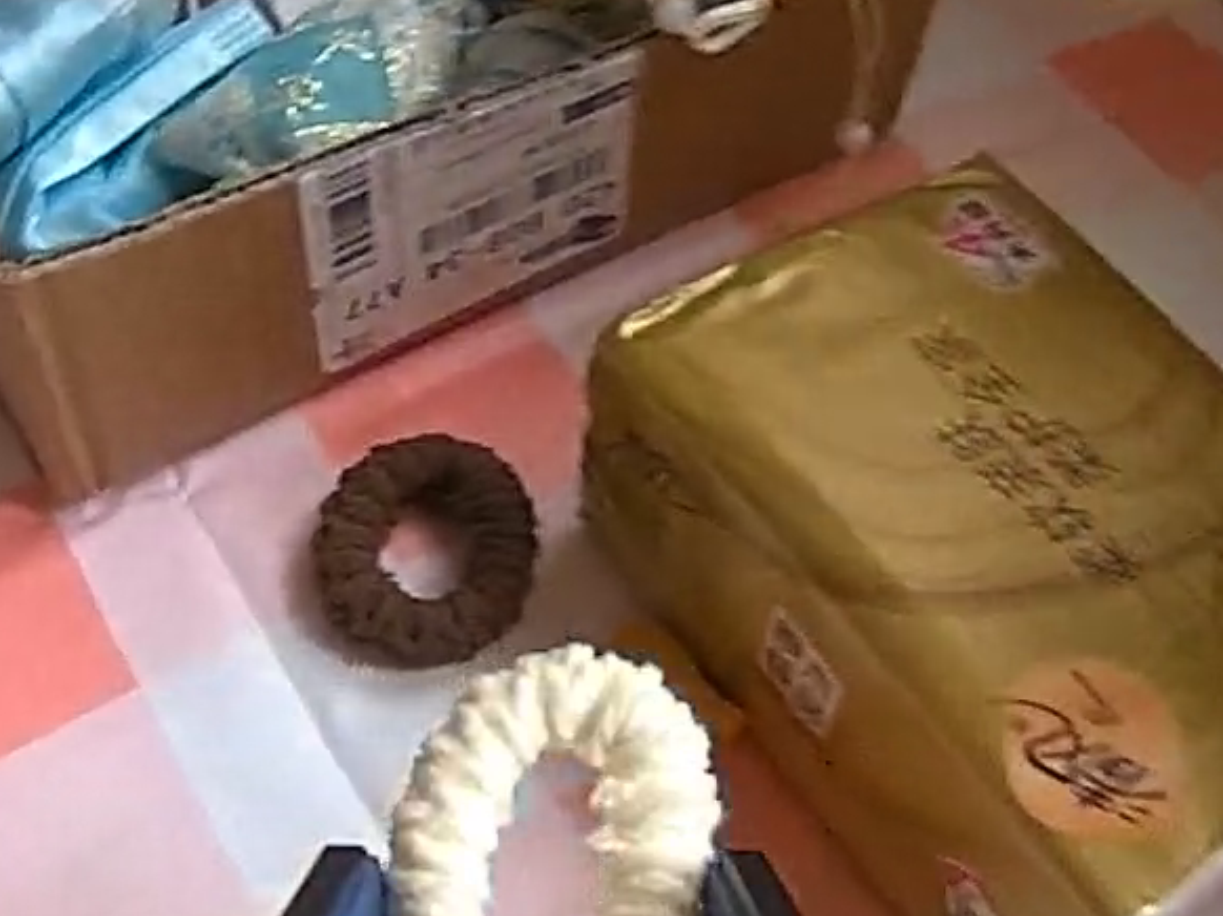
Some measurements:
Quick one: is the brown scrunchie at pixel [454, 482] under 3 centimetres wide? no
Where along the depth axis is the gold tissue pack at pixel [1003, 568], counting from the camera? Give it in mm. Approximately 233 millimetres.
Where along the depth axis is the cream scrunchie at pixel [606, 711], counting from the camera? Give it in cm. About 14.9 centimetres.
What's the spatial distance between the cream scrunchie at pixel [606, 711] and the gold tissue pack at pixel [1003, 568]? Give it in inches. My estimate is 4.2 inches.
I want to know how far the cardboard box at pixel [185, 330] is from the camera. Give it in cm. Maybe 27.9 centimetres.
